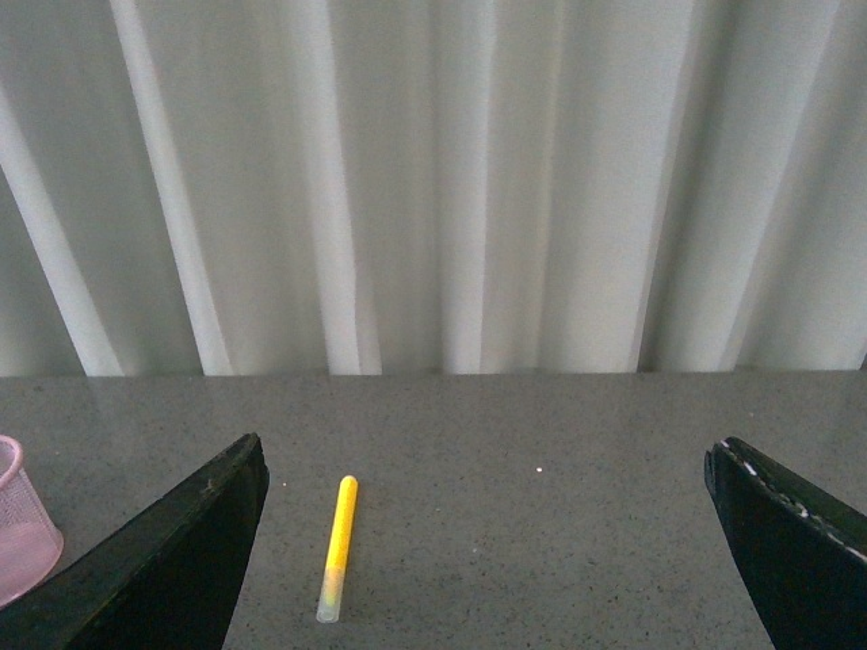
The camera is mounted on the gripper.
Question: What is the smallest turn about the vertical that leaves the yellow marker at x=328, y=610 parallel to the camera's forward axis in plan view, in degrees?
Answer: 0

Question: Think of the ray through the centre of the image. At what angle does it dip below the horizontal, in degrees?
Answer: 28

